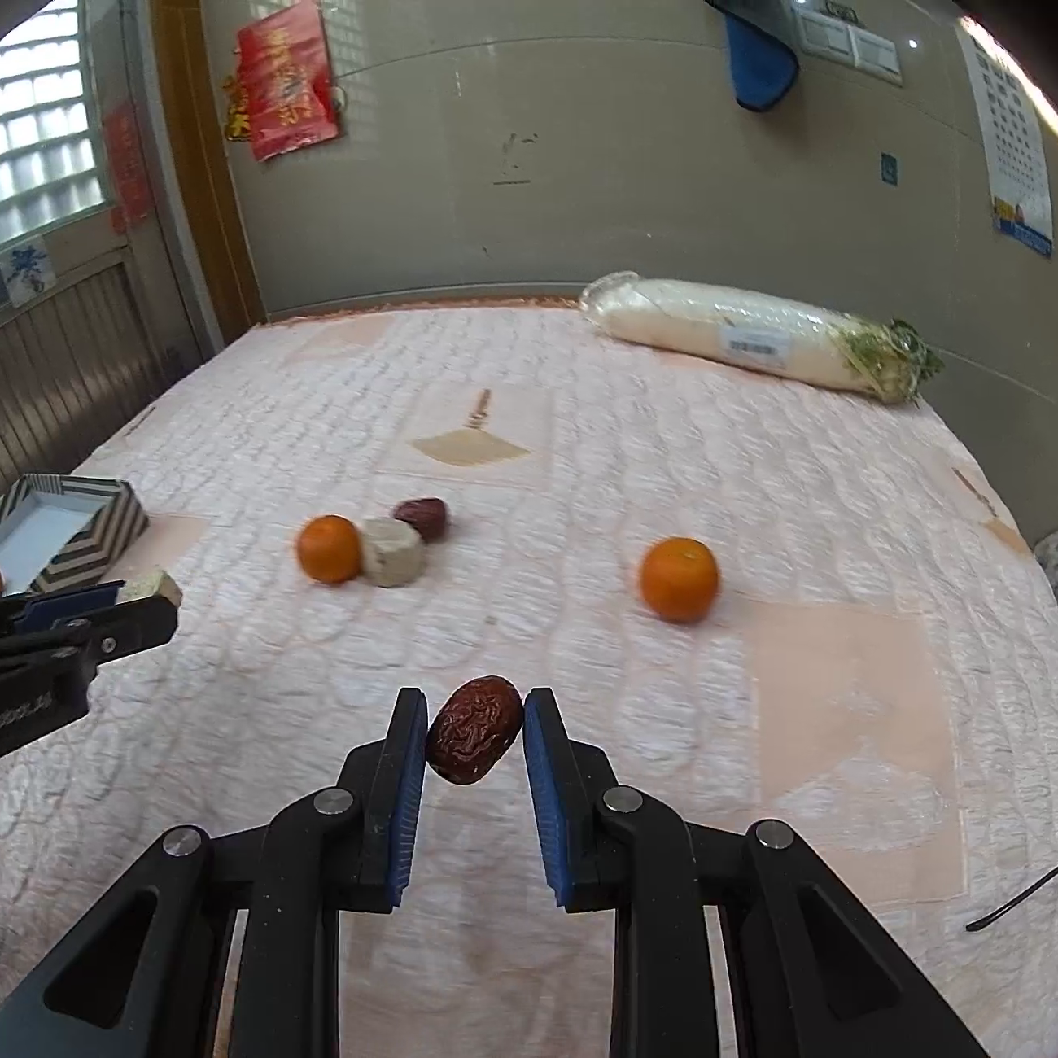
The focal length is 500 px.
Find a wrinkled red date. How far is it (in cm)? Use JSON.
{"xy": [477, 725], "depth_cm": 11.4}
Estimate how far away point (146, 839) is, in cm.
14.7
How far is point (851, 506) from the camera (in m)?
0.230
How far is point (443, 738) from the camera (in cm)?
11.2
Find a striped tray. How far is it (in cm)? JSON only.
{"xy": [56, 531], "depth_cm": 31.7}
